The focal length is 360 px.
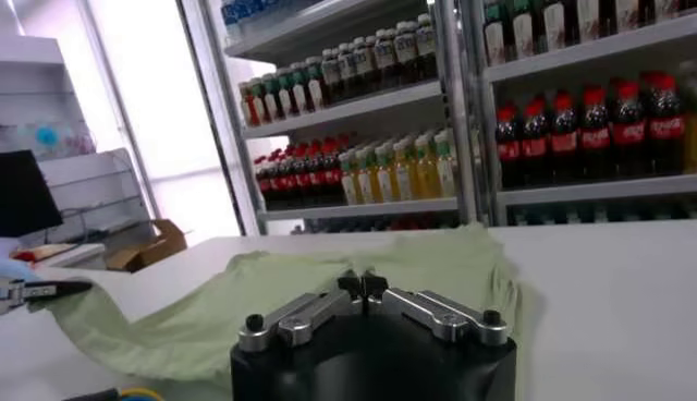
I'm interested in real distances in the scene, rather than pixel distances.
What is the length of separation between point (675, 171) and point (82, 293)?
4.029 feet

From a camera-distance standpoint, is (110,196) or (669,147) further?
(110,196)

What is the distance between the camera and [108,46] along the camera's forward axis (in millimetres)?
2797

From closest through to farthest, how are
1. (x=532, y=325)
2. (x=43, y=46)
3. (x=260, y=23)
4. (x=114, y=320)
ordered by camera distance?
(x=532, y=325)
(x=114, y=320)
(x=260, y=23)
(x=43, y=46)

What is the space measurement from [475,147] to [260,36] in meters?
0.949

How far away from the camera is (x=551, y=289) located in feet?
1.421

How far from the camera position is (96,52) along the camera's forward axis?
111.41 inches

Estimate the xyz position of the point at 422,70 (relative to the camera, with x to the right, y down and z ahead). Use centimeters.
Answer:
(22.1, -42.5, 114.1)

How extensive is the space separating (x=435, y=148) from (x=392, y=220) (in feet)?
1.243

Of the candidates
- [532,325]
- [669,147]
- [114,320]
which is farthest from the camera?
[669,147]

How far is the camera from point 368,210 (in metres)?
1.287

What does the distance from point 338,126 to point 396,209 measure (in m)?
0.590

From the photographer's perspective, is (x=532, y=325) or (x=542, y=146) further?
(x=542, y=146)

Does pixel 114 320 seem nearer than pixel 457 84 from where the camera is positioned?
Yes

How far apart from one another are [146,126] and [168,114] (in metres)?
0.305

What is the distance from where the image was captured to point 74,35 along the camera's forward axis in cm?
292.4

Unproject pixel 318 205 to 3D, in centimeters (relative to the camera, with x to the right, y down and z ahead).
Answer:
(-13.3, 0.3, 142.3)

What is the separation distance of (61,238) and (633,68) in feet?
11.886

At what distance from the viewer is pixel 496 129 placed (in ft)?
3.439

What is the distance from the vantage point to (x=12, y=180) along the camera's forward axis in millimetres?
1404

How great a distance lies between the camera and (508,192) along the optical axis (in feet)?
3.430

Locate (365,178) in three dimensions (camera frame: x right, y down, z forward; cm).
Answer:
(4.6, -9.4, 128.7)

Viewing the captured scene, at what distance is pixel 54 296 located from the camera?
0.429 m
